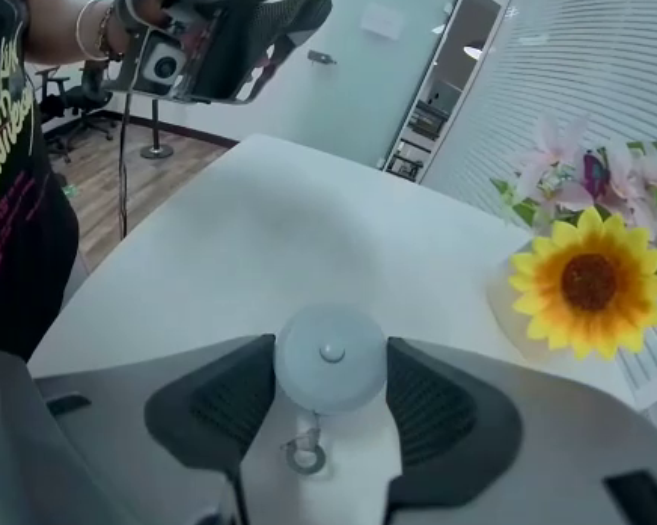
Input: Looking at this photo, what's the depth of the small round pale tape measure? Give it in inches.
Output: 3.5
Input: Let me know the depth of point x=202, y=219. Give it in inches.
Output: 6.5
Input: Does the gap between the lens and point x=445, y=325 exceed 20 inches? Return a boolean.
Output: false
